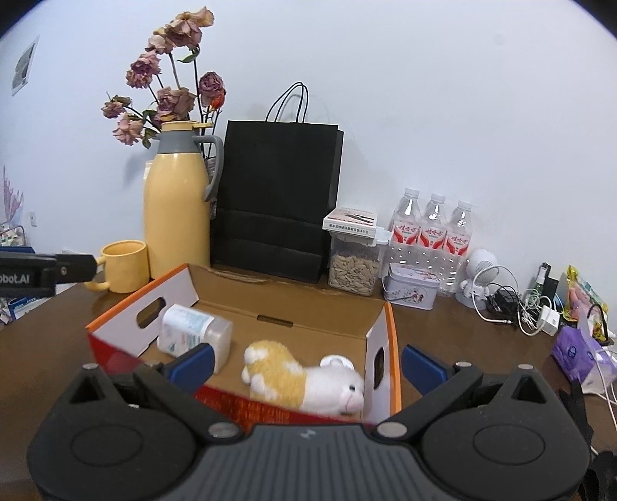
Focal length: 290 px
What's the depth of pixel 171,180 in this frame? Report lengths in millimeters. 452 millimeters
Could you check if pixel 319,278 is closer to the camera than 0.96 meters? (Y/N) Y
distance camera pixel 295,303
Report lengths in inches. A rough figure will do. 17 inches
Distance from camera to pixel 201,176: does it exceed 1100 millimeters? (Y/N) N
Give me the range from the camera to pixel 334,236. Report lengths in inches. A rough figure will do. 22 inches
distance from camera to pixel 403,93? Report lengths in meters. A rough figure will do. 0.52 meters
